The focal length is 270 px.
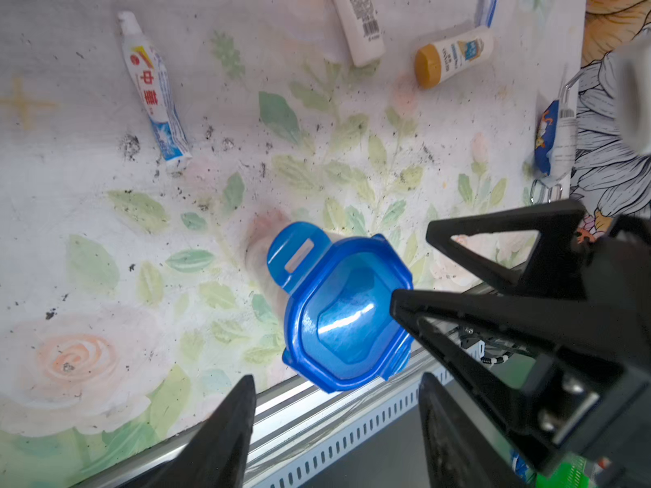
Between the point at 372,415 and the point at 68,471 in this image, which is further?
the point at 372,415

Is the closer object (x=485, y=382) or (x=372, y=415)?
(x=485, y=382)

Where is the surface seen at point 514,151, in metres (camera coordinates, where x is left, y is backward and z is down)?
(-0.322, -0.441, -0.147)

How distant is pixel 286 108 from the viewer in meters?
0.263

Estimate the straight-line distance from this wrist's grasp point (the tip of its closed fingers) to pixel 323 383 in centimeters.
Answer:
6.7

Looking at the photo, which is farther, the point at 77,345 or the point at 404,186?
the point at 404,186

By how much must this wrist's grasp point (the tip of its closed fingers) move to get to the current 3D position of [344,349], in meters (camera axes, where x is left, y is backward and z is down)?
(-0.006, -0.064, 0.010)

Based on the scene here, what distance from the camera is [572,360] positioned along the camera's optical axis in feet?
0.307

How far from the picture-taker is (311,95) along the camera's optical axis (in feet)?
0.894

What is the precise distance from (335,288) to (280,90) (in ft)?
0.645

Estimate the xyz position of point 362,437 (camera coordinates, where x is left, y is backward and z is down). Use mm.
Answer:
(-52, -378, 247)

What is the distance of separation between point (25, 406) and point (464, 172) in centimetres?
50.8

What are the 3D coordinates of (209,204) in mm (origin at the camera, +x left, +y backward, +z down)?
(102, -248, -33)

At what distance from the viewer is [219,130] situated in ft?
0.791

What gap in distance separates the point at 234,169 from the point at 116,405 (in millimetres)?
211

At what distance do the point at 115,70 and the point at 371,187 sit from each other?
0.245 metres

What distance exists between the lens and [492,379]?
11.5 centimetres

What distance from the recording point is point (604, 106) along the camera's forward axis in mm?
518

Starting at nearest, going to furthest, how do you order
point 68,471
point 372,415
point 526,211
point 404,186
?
point 526,211, point 68,471, point 404,186, point 372,415

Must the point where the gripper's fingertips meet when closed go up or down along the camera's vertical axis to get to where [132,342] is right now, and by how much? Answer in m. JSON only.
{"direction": "down", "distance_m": 0.029}

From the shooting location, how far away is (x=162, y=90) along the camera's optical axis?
0.674 ft

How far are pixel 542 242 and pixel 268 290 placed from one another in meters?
0.222

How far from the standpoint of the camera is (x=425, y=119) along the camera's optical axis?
343 millimetres

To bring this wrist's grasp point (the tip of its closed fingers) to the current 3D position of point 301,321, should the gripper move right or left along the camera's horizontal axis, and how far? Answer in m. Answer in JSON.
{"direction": "left", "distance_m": 0.018}

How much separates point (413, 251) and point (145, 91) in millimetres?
323

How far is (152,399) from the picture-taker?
0.836 ft

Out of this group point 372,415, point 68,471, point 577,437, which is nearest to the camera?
point 577,437
